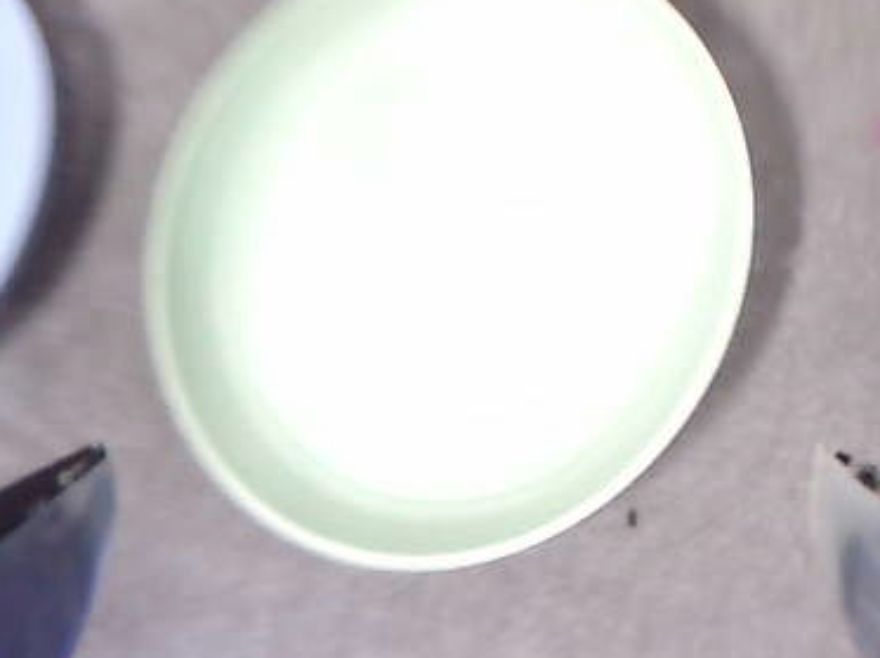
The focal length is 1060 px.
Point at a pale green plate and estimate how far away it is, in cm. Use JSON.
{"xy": [449, 239], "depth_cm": 35.0}
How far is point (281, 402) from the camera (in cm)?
36.0
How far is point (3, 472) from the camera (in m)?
0.397
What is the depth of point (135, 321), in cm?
38.9
